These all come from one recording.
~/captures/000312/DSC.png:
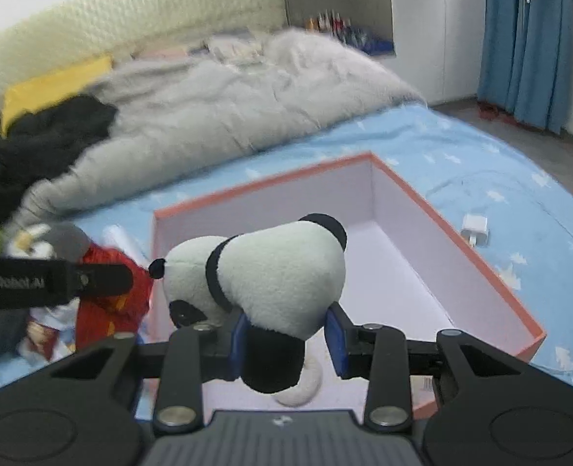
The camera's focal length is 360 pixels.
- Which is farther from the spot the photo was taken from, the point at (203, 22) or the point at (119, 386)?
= point at (203, 22)
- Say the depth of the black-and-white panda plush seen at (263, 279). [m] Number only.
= 0.129
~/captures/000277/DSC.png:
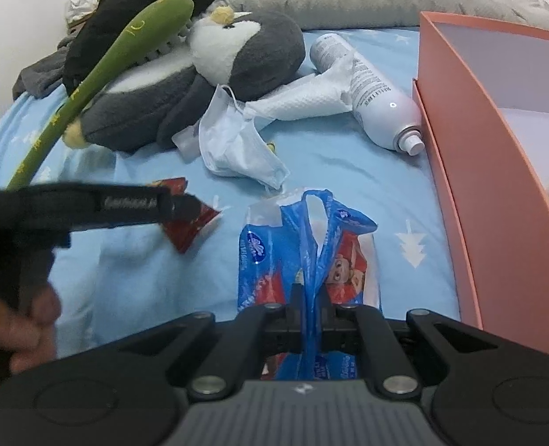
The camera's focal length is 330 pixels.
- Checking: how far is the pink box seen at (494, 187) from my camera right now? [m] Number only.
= 0.142
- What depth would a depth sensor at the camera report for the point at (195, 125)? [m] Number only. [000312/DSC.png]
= 0.684
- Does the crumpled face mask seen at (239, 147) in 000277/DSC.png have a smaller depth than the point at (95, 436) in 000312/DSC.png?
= No.
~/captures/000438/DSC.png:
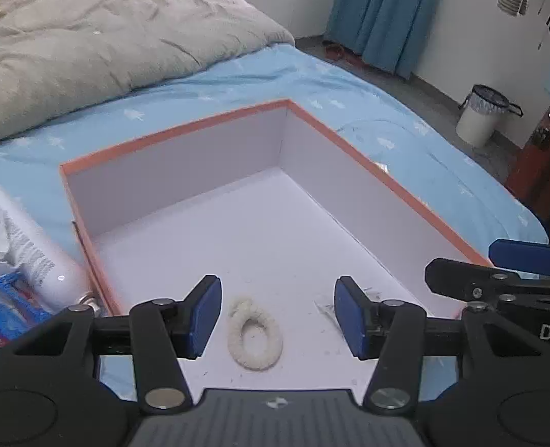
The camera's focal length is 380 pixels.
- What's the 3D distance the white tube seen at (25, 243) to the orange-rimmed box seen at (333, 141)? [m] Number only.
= 0.373
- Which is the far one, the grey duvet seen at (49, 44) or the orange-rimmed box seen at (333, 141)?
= grey duvet
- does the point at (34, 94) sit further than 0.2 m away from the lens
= Yes.
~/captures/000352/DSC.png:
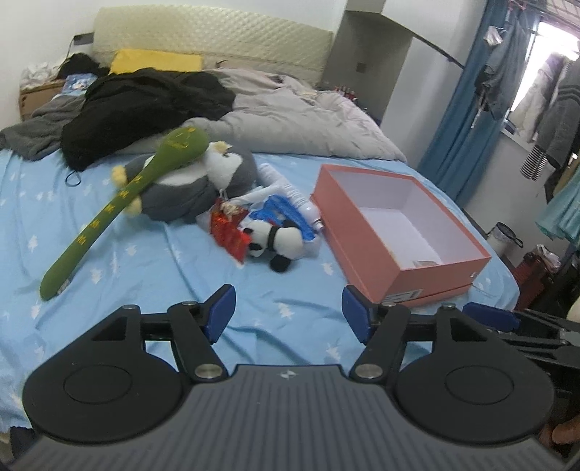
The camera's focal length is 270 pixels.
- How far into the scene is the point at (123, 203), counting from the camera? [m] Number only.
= 0.400
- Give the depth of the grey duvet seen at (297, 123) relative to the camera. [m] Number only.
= 0.848
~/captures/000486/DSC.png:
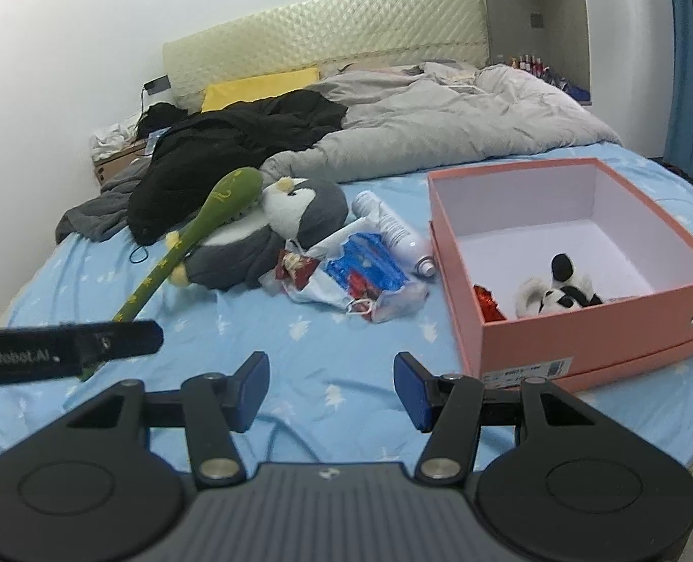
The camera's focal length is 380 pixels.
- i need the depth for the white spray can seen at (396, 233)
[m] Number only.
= 0.548
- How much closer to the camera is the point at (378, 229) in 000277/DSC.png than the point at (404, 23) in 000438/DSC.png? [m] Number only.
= 1.617
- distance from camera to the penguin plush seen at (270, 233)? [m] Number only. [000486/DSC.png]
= 0.588
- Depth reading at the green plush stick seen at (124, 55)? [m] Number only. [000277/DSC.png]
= 0.312
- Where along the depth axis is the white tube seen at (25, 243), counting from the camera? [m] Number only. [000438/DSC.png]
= 0.343
